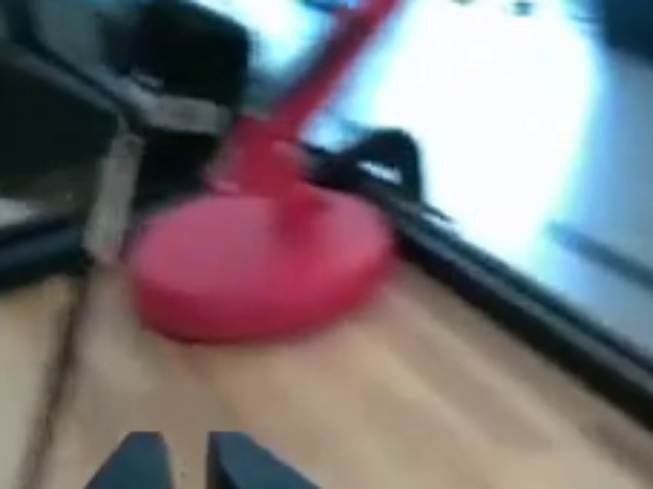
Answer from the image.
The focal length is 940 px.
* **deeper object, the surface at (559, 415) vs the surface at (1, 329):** The surface at (1, 329)
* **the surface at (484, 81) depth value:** 348.8 cm
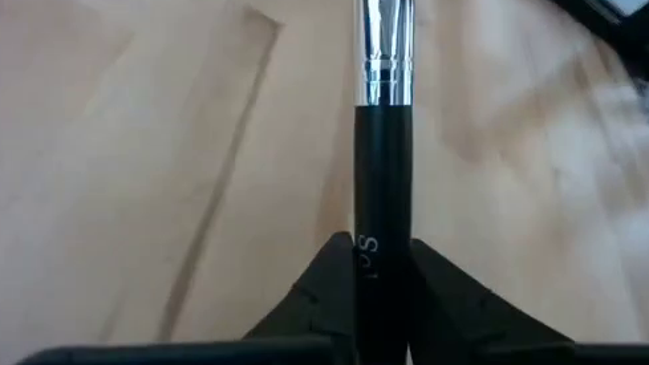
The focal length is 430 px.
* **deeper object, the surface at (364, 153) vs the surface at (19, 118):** The surface at (19, 118)
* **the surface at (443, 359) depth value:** 7.0 cm
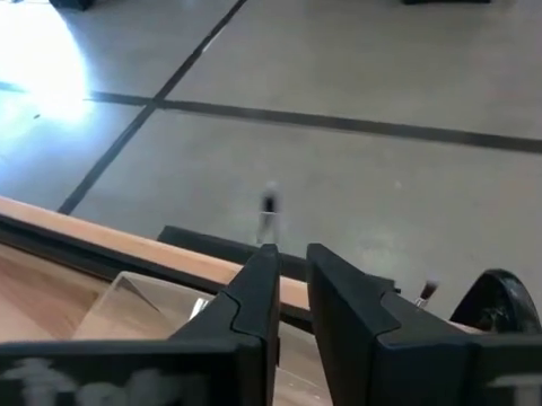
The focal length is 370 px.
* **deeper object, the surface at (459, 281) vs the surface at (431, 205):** The surface at (431, 205)
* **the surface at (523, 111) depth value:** 145.6 cm
